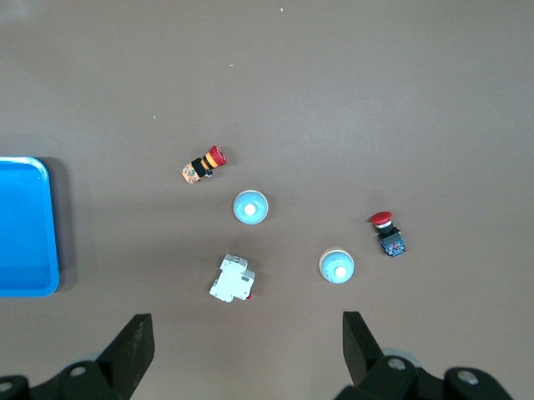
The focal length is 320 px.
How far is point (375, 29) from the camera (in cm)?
55.4
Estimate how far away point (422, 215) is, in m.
0.598
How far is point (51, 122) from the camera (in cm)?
59.1
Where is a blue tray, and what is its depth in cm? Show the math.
Pixel: (28, 256)
Edge pixels: (29, 157), (29, 296)
Apparent span = 296 − 157 = 139 px
Real span ≈ 26.7 cm
Distance from the camera = focal length × real span / apparent span = 320 × 26.7 / 139 = 61.5 cm
